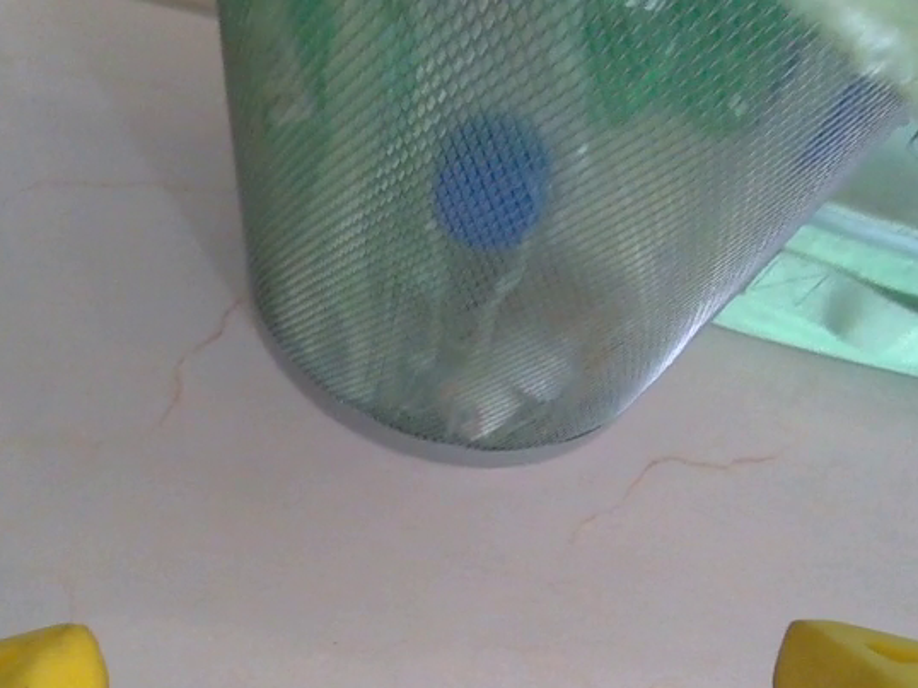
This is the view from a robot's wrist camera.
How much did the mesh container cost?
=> The photo can't show what it cost.
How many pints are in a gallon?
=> Eight pints
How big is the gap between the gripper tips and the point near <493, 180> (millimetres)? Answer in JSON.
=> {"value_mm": 116}
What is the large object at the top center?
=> A metal mesh bin
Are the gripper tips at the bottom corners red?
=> No, they are yellow.
